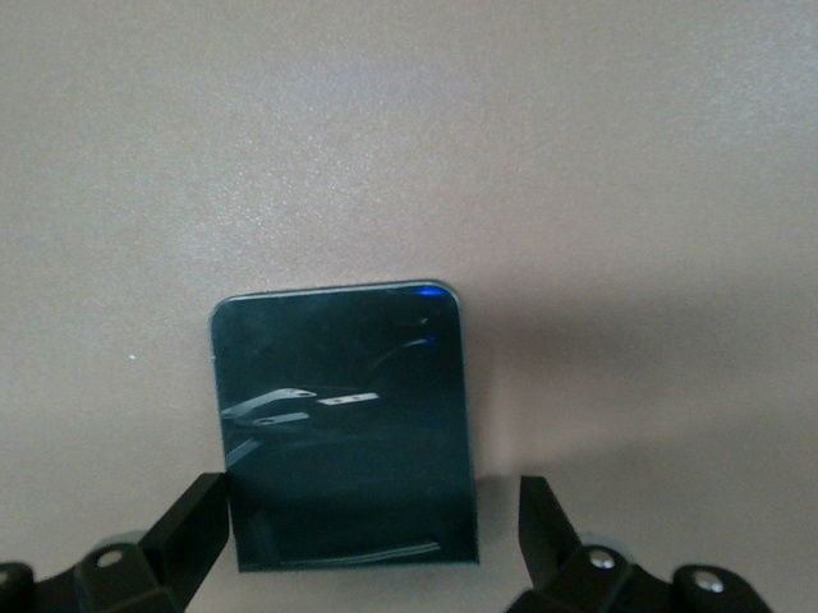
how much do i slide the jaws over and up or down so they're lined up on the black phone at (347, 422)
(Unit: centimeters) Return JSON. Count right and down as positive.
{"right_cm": -0.8, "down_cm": -2.9}

